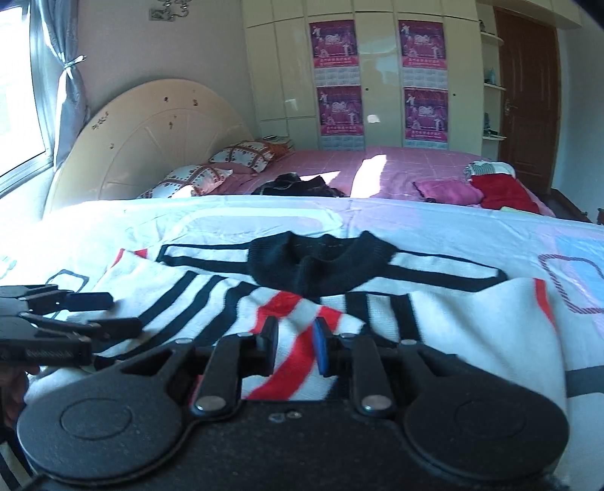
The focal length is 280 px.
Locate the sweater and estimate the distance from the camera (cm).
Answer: (472, 325), 16.8 cm
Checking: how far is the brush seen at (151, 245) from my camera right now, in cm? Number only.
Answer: not found
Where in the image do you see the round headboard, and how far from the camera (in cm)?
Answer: (151, 139), 124.9 cm
